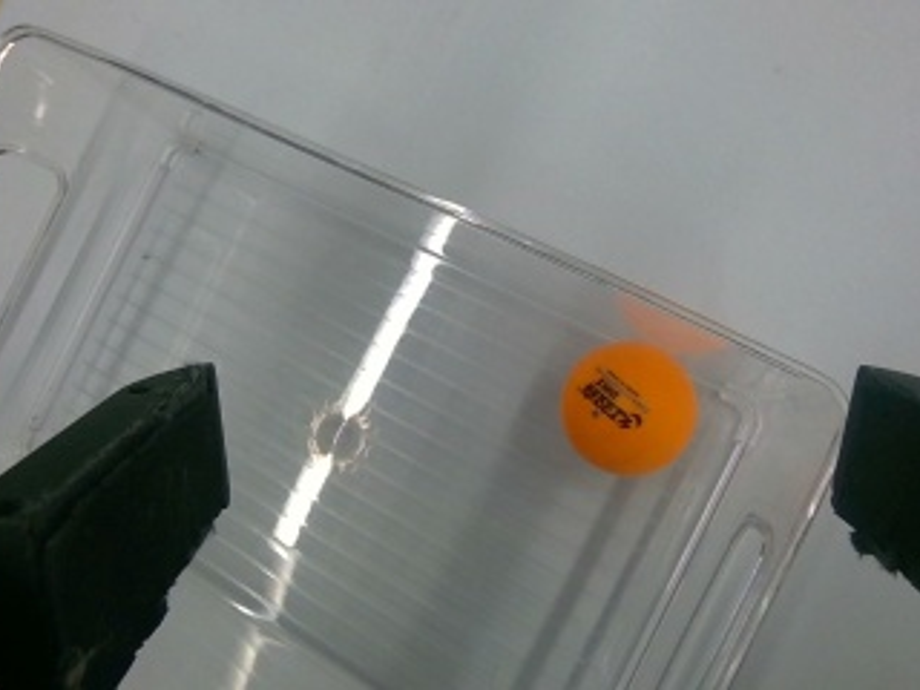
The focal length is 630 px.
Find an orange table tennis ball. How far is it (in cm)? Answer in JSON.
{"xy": [628, 389], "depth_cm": 17.6}
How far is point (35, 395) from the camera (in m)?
0.275
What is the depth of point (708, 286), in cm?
21.9
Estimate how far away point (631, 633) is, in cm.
21.1
